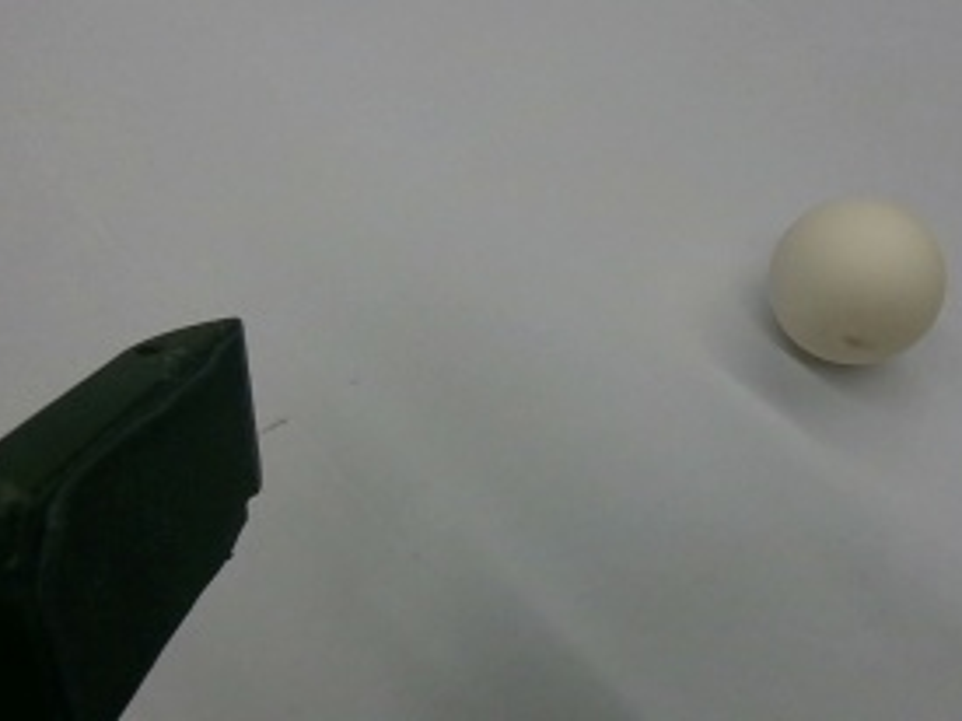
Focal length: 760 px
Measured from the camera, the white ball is 0.170 m away.
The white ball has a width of 0.038 m.
